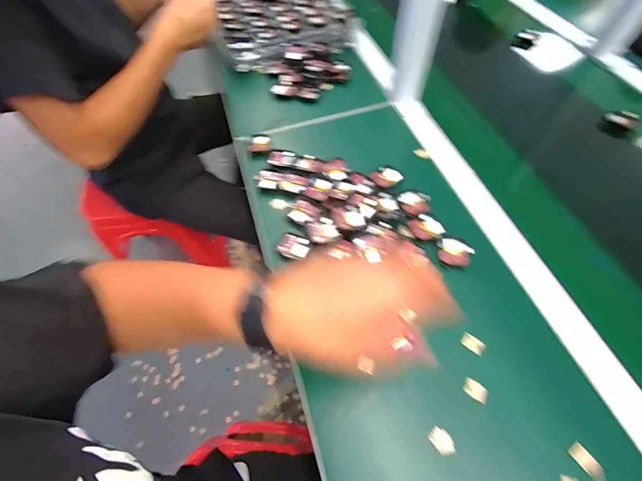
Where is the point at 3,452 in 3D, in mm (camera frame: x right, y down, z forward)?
(-176, 117, 173)

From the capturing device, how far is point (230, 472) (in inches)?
17.96

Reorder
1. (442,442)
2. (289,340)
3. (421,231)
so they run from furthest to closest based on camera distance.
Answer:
(421,231) > (442,442) > (289,340)

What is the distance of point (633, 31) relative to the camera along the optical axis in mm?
598

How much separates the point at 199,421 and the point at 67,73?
4.218 ft

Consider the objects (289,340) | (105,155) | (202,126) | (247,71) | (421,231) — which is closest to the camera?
(289,340)

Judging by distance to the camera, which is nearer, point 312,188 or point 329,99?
point 312,188

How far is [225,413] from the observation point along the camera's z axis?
0.986m

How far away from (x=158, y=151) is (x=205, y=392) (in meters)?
0.751

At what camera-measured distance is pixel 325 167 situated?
497 mm

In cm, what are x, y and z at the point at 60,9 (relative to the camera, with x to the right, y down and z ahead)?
(-65.3, -58.1, 78.1)

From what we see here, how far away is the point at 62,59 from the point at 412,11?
1174 millimetres

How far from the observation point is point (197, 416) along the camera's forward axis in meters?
0.979

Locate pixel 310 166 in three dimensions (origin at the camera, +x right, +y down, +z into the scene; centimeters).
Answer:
(-1.7, -11.9, 50.2)

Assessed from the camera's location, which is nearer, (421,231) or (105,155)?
(421,231)

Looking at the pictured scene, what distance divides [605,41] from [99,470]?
3.282ft

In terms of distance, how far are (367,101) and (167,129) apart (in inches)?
20.23

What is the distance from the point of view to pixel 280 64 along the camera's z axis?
25.13 inches

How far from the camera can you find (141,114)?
22.15 inches

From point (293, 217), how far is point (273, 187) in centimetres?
6.6

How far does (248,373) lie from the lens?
1.027m

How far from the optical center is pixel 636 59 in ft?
2.075

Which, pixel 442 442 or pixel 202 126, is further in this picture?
pixel 202 126
